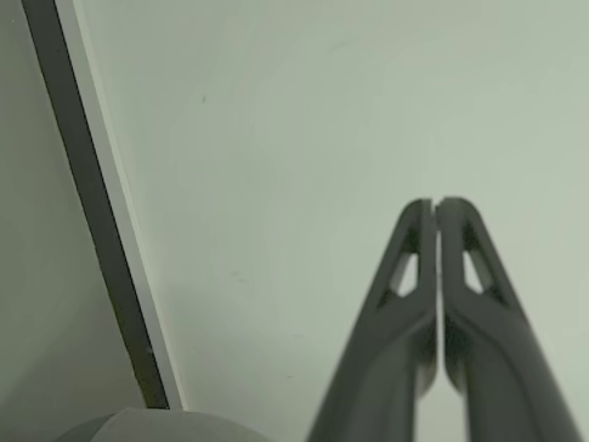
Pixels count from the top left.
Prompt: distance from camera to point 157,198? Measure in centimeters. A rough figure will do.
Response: 88 centimeters.

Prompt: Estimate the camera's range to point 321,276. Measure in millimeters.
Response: 890 millimeters.

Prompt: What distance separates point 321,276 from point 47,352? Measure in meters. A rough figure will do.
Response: 0.36 meters.

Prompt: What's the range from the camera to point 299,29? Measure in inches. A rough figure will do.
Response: 27 inches.

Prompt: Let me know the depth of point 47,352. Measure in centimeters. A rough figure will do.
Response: 86 centimeters.

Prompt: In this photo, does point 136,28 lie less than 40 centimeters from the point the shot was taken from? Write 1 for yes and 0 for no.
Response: 0

